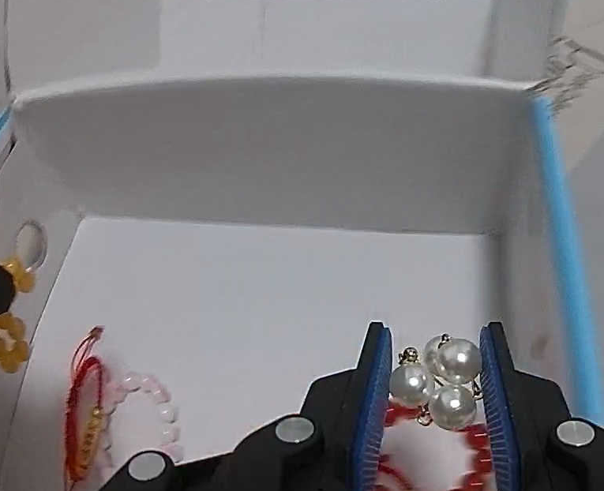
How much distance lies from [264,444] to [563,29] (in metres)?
0.579

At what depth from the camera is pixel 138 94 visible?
10.43 inches

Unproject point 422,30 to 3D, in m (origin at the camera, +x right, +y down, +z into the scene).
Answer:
(0.105, -0.203, 0.416)

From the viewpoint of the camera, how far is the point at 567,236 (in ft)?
0.528

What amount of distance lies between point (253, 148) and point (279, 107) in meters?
0.036

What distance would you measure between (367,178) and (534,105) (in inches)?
4.30

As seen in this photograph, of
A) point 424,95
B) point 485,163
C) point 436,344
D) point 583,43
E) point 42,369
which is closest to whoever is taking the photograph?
point 436,344

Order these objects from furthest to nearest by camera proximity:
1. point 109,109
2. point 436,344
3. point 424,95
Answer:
1. point 109,109
2. point 424,95
3. point 436,344

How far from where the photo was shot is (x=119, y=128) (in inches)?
11.39

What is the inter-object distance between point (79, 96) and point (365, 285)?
0.217 meters

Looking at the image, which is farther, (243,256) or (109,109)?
(243,256)

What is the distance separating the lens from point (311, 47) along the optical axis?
44.5 cm

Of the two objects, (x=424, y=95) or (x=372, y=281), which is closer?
(x=424, y=95)

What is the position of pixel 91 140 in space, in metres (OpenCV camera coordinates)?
(-0.147, -0.066, 0.304)

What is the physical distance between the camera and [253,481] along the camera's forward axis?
6.8 cm

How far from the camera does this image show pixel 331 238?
12.77 inches

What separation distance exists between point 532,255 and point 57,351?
0.312 meters

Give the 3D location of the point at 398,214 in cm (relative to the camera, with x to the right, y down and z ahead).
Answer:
(6.1, -2.0, 30.3)

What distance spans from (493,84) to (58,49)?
31.7 cm

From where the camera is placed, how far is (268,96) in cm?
25.0

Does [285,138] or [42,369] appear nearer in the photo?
[285,138]

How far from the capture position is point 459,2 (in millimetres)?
398

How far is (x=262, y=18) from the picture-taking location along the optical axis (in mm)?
446
